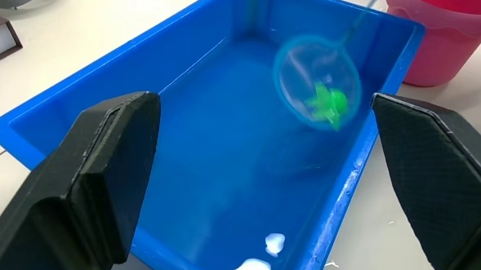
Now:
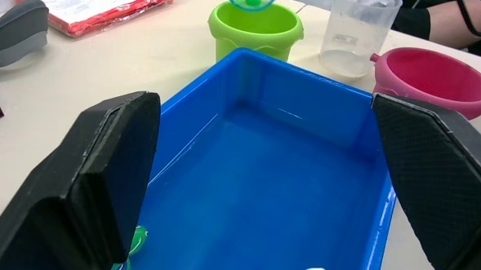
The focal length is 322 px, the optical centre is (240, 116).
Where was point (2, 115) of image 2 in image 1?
[20, 47]
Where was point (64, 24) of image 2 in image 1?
out of view
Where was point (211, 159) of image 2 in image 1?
[218, 83]
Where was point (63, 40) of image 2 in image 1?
out of view
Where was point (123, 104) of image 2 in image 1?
on the gripper
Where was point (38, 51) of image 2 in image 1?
out of view
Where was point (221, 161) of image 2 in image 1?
[228, 86]
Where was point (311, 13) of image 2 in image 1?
out of view
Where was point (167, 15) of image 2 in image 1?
out of view
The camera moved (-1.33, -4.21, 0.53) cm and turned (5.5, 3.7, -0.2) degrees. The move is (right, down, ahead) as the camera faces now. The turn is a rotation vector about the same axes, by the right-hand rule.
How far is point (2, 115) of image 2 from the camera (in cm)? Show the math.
Match in image 1: (20, 47)
Lens distortion: small
Without the rotation = (20, 47) rotated by (-5.5, -3.7, 0.2) degrees = (-8, 75)
Parallax in y = 75 − 115 = -40 px
Pixels from centre = 75 − 116 = -41 px
Depth = (focal length × move down − pixels from centre × move ahead) ÷ parallax = (322 × (-4.21) − (-41) × 0.53) ÷ (-40) = (-1355.62 − (-21.73)) ÷ (-40) = -1333.89 ÷ (-40) = 33.3 cm
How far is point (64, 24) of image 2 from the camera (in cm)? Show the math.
Match in image 1: out of view, so can't triangulate
Depth ≈ 47.2 cm
